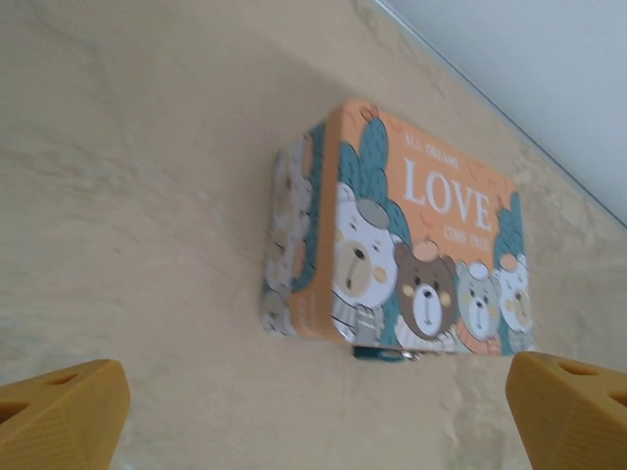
<question>the depth at point x=131, y=373? Round it.</question>
<answer>18 centimetres</answer>
<question>What's the distance from my viewpoint to the box near x=411, y=245? Round it.</question>
<answer>21 centimetres</answer>
<question>How far from the camera would you say point x=224, y=383 is? Round it.</question>
<answer>21 centimetres</answer>
<question>What's the depth to point x=437, y=431? Round it.</question>
<answer>29 centimetres</answer>
<question>How much distance separates the camera from point x=289, y=15? Round it.</question>
<answer>29 centimetres</answer>
